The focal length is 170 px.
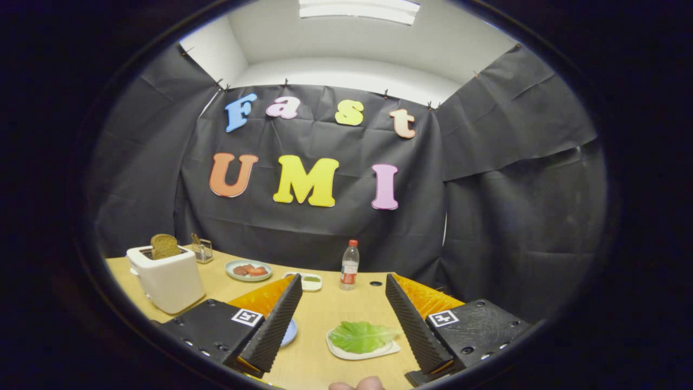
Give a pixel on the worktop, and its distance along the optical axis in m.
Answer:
(325, 319), 0.350 m

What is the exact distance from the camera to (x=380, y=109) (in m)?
1.088

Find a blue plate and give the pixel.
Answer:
(289,333)

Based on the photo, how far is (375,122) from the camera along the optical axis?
1065 mm

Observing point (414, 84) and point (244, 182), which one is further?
point (414, 84)

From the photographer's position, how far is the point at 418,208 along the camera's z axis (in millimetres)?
1012

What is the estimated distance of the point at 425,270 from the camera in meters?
0.955

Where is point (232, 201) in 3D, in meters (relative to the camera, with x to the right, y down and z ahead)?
(-0.686, 0.027, 0.835)

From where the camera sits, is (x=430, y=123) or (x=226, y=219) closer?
(x=226, y=219)

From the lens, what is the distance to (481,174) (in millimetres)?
732

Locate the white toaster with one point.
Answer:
[167, 277]

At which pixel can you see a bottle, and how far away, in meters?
[350, 265], 0.584 meters

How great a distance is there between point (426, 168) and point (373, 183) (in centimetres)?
37.9

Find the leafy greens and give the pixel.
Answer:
(361, 336)

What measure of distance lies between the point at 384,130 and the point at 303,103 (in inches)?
23.67

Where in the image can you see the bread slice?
(164,246)

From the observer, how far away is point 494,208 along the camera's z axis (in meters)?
0.627

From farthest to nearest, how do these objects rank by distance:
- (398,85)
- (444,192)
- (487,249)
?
1. (398,85)
2. (444,192)
3. (487,249)

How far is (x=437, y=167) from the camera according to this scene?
1042 millimetres

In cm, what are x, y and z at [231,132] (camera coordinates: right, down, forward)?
(-79.7, -49.9, 87.7)

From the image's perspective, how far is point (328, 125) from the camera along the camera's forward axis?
3.316 ft

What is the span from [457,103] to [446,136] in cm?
31.5

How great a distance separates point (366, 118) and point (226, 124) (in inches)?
39.36
